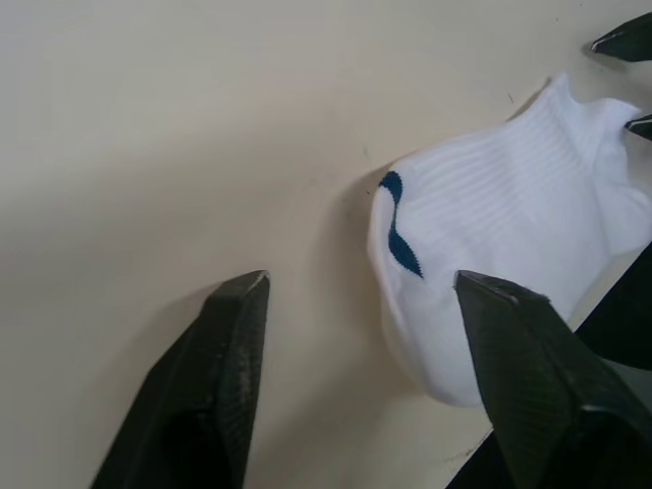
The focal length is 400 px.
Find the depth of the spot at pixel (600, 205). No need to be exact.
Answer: 21 cm
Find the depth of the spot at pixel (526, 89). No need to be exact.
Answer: 20 cm
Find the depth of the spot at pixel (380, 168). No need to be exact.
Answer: 13 cm
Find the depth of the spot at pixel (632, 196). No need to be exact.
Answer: 23 cm
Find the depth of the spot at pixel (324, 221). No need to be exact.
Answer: 12 cm
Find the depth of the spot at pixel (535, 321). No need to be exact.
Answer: 7 cm
